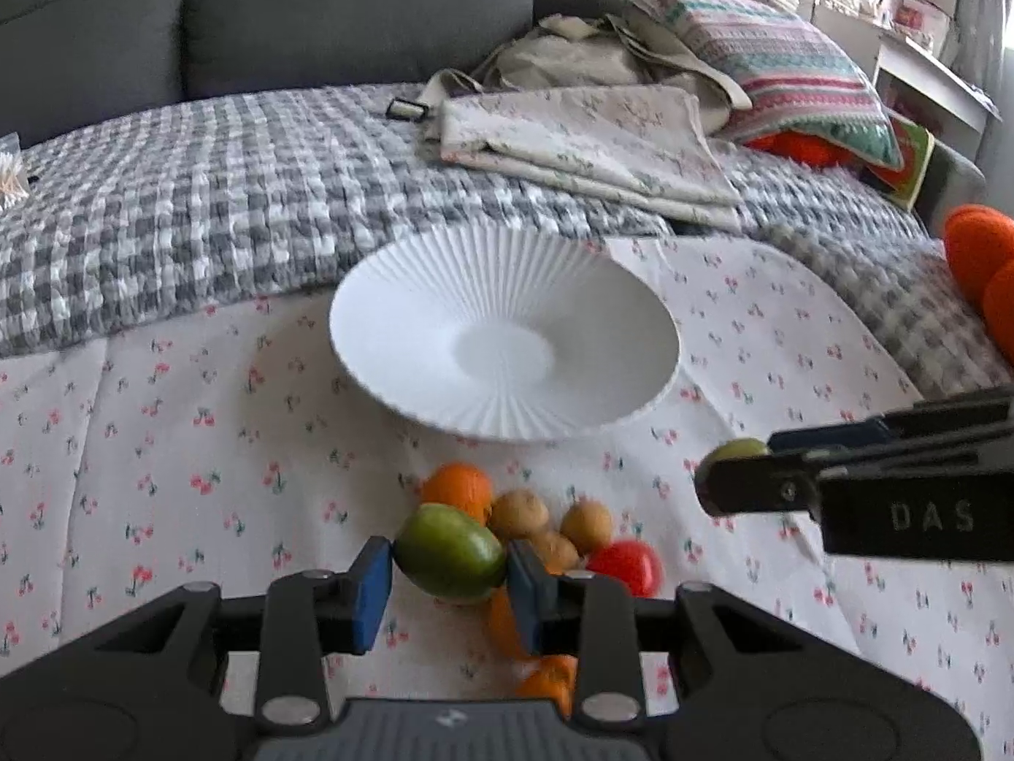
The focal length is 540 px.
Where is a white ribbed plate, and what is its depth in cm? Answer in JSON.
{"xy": [507, 334], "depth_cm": 36.3}
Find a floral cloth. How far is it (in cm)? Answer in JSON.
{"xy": [633, 147], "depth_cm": 51.8}
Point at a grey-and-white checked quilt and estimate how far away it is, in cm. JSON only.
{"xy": [163, 212], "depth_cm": 36.8}
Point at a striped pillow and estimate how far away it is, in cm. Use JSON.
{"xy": [795, 74], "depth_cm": 49.6}
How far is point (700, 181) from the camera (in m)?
0.474
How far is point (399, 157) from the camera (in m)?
0.450
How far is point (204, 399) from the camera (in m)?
0.314
